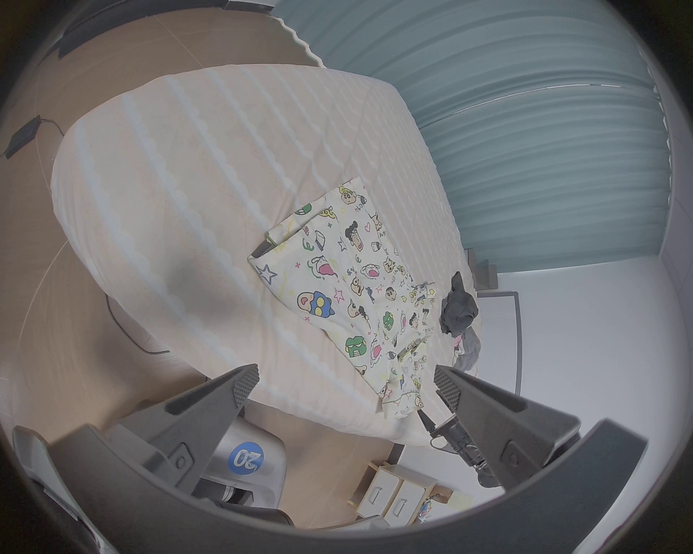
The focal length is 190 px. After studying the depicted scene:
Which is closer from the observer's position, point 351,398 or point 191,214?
point 191,214

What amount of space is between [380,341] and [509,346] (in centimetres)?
158.7

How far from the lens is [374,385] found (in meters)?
0.374

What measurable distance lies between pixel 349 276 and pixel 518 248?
204.6 cm

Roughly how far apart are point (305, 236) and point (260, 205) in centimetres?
8.0

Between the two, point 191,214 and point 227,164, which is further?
point 227,164

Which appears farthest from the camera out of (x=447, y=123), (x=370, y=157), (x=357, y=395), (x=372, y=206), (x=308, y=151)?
(x=447, y=123)

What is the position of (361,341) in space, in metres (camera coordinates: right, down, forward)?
(0.028, 0.116, 0.330)

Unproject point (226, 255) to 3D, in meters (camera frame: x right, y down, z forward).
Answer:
(-0.145, -0.026, 0.204)

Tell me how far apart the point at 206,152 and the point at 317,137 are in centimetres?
23.2

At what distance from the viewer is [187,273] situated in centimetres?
17.0

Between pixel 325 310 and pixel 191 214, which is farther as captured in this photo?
pixel 325 310

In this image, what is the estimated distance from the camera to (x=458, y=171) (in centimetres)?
123.5

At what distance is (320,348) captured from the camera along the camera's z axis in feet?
0.970

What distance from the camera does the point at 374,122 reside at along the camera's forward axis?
0.533 m

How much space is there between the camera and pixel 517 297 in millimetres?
1405

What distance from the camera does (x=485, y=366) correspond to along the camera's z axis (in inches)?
48.62

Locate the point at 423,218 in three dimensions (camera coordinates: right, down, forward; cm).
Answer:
(32.2, -24.6, 73.1)

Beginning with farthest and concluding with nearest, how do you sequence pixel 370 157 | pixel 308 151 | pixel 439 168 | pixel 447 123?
pixel 439 168, pixel 447 123, pixel 370 157, pixel 308 151

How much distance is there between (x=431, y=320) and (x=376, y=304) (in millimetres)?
390

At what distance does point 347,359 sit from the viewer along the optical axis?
33.7cm

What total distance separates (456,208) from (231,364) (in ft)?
6.123

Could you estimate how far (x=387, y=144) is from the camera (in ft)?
1.892
